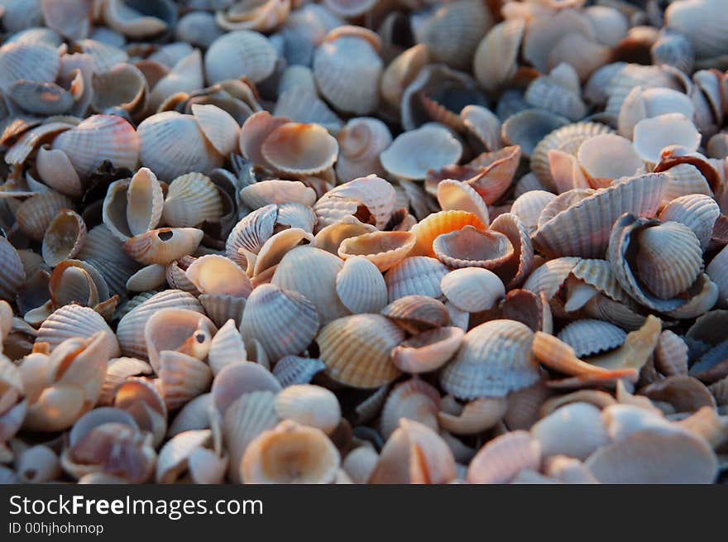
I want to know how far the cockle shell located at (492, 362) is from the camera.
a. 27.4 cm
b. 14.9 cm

a.

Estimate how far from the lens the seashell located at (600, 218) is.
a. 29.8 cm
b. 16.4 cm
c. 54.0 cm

a.

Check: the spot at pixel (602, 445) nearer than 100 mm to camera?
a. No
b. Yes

a.

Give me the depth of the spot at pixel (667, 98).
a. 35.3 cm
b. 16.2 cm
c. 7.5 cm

a.

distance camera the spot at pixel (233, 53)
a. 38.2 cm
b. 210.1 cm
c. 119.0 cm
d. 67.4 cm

a.

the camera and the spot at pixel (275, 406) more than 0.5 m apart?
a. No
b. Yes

a.

